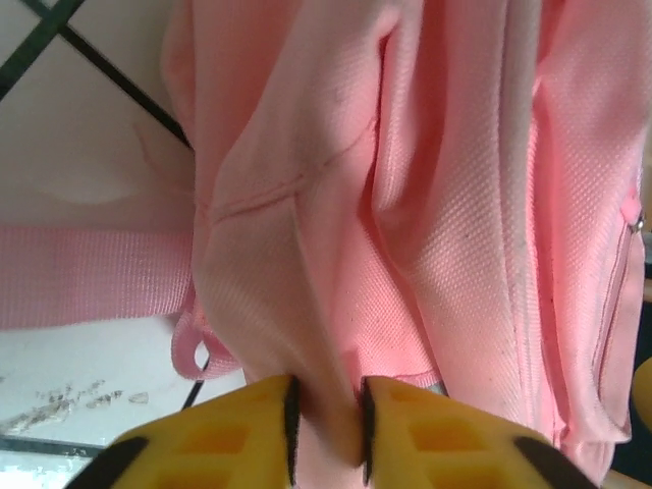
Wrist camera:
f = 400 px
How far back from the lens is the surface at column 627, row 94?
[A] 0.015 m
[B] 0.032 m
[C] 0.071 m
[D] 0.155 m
C
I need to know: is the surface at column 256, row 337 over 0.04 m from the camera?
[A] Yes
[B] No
A
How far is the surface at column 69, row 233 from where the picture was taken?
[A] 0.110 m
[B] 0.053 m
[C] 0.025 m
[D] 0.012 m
A
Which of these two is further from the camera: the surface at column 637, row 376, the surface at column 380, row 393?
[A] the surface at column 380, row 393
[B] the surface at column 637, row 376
B
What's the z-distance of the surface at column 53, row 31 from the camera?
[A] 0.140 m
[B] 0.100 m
B
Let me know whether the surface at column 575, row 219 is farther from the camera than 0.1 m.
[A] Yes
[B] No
B
